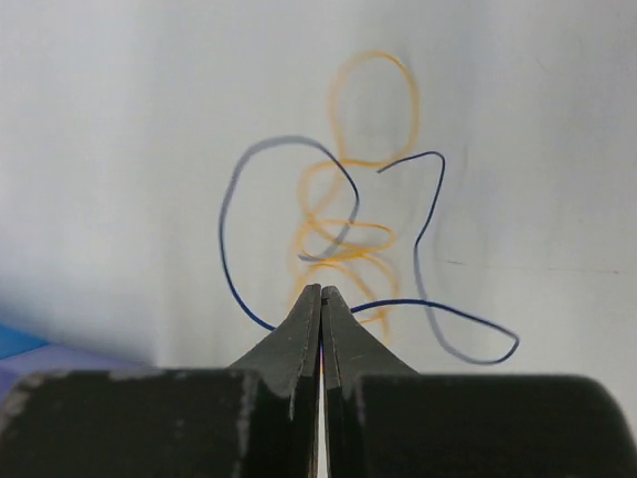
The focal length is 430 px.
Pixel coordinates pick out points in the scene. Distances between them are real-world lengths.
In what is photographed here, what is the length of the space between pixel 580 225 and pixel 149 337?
41.5 centimetres

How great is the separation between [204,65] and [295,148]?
124 mm

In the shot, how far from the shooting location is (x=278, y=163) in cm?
37.4

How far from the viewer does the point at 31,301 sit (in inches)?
21.75

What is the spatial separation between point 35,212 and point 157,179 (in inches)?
8.24

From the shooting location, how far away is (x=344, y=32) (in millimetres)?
338

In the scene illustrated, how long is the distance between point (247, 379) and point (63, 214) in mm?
558

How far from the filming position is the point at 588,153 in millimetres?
273

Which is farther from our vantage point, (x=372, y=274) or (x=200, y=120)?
(x=200, y=120)

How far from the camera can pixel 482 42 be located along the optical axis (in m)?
0.295

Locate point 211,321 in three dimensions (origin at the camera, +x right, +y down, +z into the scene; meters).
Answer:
(-0.105, 0.081, 0.424)

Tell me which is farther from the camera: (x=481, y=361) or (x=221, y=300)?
(x=221, y=300)

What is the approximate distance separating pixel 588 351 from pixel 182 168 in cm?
37.1

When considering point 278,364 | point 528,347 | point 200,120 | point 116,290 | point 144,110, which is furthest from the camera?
point 116,290

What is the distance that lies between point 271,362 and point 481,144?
26.8cm

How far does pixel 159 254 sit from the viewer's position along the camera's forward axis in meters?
0.445

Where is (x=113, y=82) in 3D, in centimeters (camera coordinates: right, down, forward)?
(-21.5, -16.4, 45.3)

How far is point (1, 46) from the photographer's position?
1.739ft

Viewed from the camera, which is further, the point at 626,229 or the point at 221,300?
the point at 221,300

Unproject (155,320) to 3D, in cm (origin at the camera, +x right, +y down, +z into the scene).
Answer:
(-17.3, 8.7, 45.8)

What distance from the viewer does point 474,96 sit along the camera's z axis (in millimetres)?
301

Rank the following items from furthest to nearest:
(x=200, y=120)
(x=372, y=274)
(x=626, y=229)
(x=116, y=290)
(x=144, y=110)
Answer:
(x=116, y=290), (x=144, y=110), (x=200, y=120), (x=372, y=274), (x=626, y=229)

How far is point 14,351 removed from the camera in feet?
1.644
